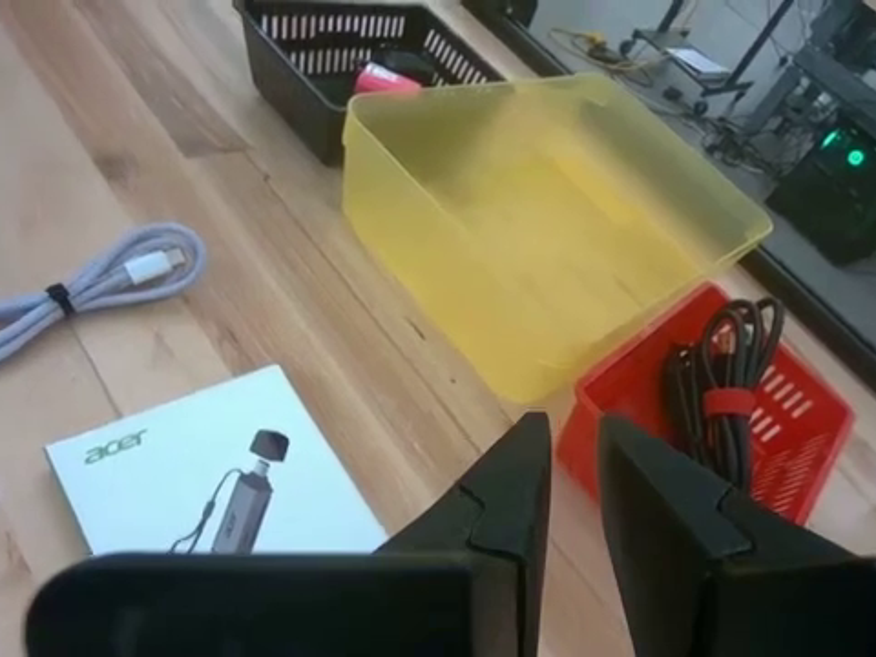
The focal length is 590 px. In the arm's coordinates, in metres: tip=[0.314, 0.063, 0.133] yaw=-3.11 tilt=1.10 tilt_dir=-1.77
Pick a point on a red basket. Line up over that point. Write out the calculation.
Red basket: at (802, 418)
Going straight down, the gripper lands at: (375, 627)
Gap right in the image ≈ 0.225 m
Gap up in the image ≈ 0.127 m
Image right, in the arm's axes = (cos(yaw), sin(yaw)) = (cos(-3.11), sin(-3.11)) = (-1.000, -0.032)
Image up, in the arm's axes = (-sin(yaw), cos(yaw)) = (0.032, -1.000)
Move = gap right × image right + gap up × image up = 0.225 × (-1.000, -0.032) + 0.127 × (0.032, -1.000) = (-0.221, -0.134) m
New position = tip + move = (0.314, 0.063) + (-0.221, -0.134) = (0.093, -0.071) m
Distance to move = √((-0.221)² + (-0.134)²) = 0.258 m
Lined up before the move (within 0.02 m)? 0.258 ≥ 0.02, so no
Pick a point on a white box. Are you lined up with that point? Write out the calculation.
White box: at (141, 471)
Going straight down, the gripper lands at: (375, 627)
Gap right in the image ≈ -0.093 m
Gap up in the image ≈ 0.038 m
Image right, in the arm's axes = (cos(yaw), sin(yaw)) = (cos(-3.11), sin(-3.11)) = (-1.000, -0.032)
Image up, in the arm's axes = (-sin(yaw), cos(yaw)) = (0.032, -1.000)
Move = gap right × image right + gap up × image up = -0.093 × (-1.000, -0.032) + 0.038 × (0.032, -1.000) = (0.094, -0.035) m
New position = tip + move = (0.314, 0.063) + (0.094, -0.035) = (0.408, 0.028) m
Distance to move = √(0.094² + (-0.035)²) = 0.100 m
Lined up (within 0.02 m)? 0.100 ≥ 0.02, so no
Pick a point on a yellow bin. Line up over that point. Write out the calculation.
Yellow bin: at (542, 210)
Going straight down, the gripper lands at: (375, 627)
Gap right in the image ≈ 0.081 m
Gap up in the image ≈ 0.295 m
Image right, in the arm's axes = (cos(yaw), sin(yaw)) = (cos(-3.11), sin(-3.11)) = (-1.000, -0.032)
Image up, in the arm's axes = (-sin(yaw), cos(yaw)) = (0.032, -1.000)
Move = gap right × image right + gap up × image up = 0.081 × (-1.000, -0.032) + 0.295 × (0.032, -1.000) = (-0.072, -0.298) m
New position = tip + move = (0.314, 0.063) + (-0.072, -0.298) = (0.242, -0.235) m
Distance to move = √((-0.072)² + (-0.298)²) = 0.307 m
Lined up before the move (within 0.02 m)? 0.307 ≥ 0.02, so no
